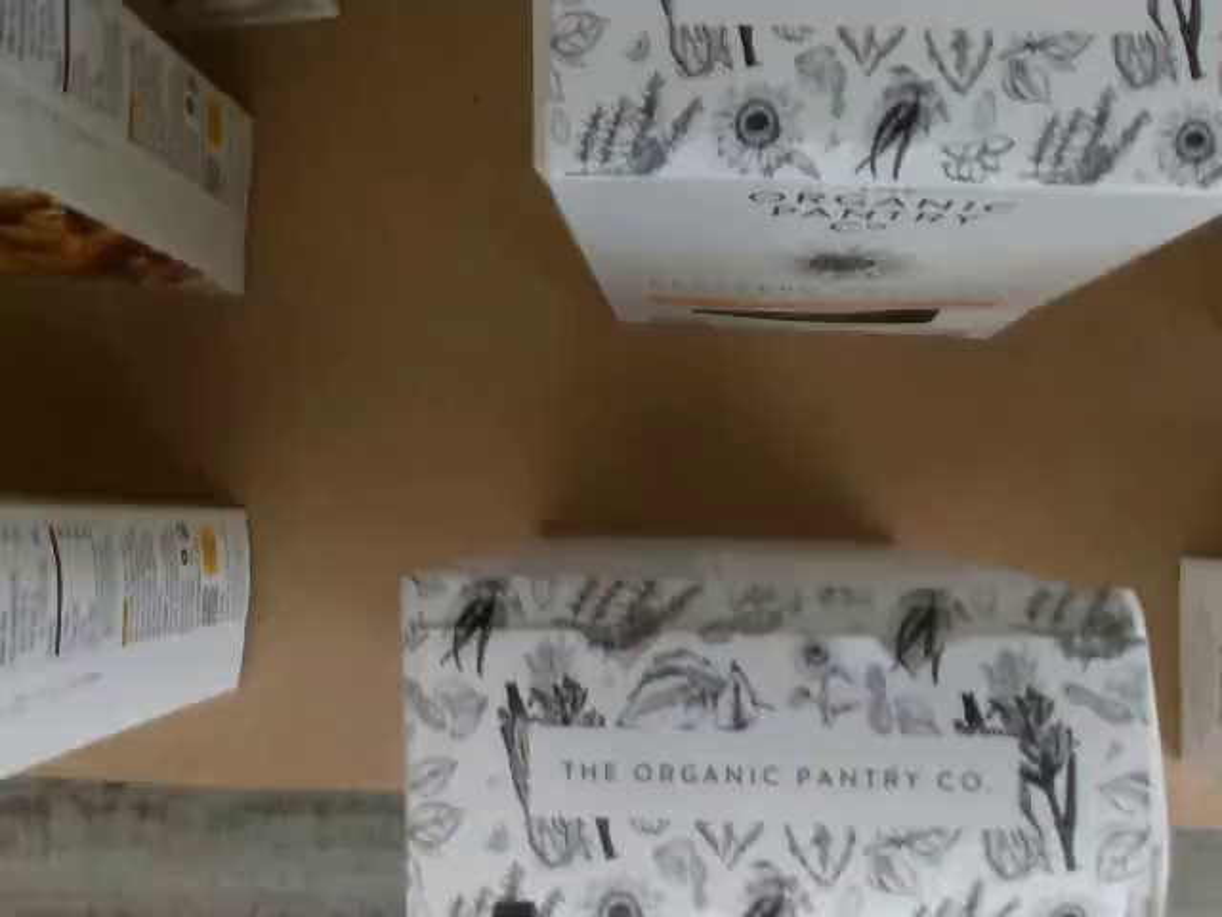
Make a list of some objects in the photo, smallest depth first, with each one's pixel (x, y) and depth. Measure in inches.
1. white floral box: [594, 730]; 7.3 in
2. white food box: [949, 167]; 7.5 in
3. white food box: [113, 619]; 11.1 in
4. white food box: [123, 161]; 11.5 in

